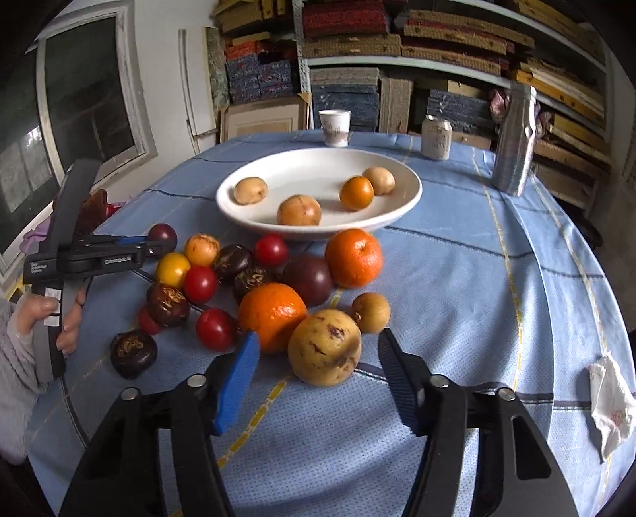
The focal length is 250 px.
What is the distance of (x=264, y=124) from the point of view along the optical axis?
1268 millimetres

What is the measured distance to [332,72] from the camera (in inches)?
41.19

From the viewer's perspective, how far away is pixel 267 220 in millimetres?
268

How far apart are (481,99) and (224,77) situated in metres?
1.660

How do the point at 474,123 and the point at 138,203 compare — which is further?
the point at 474,123

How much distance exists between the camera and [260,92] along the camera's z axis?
50.17 inches

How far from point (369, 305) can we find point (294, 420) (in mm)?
87

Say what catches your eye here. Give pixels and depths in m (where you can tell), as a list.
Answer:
- white plate (397, 206)
- crumpled tissue (609, 414)
- can (436, 137): 0.397 m
- paper cup (334, 127): 0.477 m
- yellow-brown spotted fruit (324, 347): 0.118 m
- metal bottle (515, 139)

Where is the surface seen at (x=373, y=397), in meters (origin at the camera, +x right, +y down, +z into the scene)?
(0.032, 0.076, 0.130)

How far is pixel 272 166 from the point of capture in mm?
363

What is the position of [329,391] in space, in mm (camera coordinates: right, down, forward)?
(6, 73, 136)

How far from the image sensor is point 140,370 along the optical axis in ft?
0.446

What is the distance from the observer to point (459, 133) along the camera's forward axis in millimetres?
986

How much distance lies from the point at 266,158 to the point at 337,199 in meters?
0.155

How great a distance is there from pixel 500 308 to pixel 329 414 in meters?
0.163

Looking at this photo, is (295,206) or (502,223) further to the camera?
(502,223)

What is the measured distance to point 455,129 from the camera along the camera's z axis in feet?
3.221
